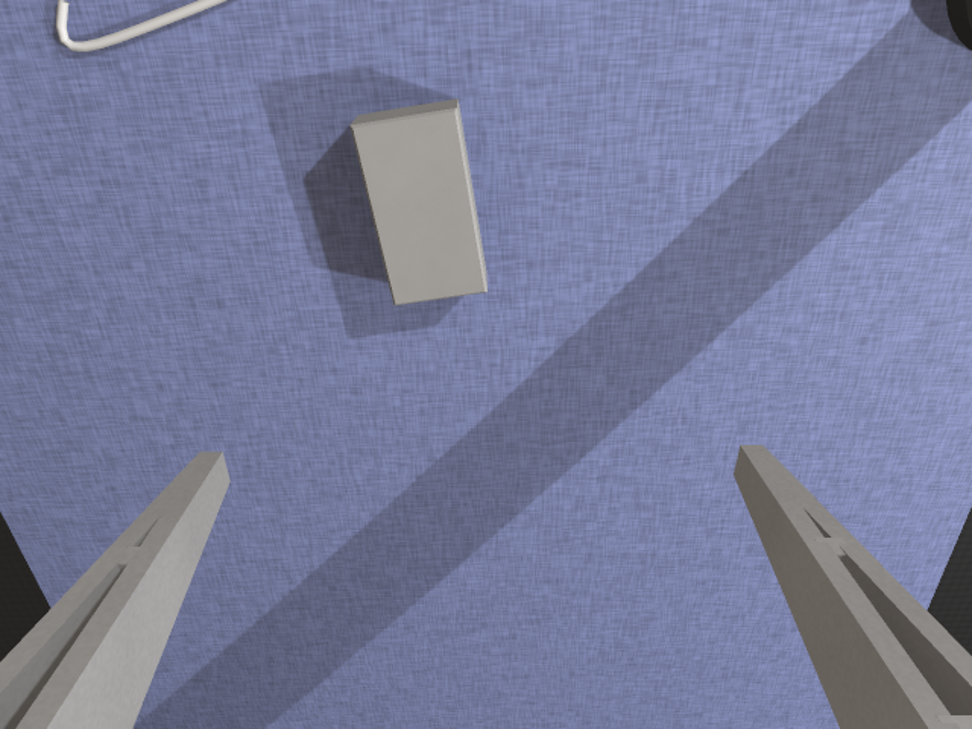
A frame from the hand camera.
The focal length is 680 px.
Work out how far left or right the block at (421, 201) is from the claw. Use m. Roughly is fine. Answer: left 0.03
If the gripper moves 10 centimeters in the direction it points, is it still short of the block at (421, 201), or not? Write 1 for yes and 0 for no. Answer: 1
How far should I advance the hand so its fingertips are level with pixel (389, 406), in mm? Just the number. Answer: 303
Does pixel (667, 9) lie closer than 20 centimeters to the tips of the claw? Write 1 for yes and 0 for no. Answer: 0
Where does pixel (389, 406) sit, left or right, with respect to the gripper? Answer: left
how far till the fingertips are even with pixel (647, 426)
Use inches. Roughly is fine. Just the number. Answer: 12
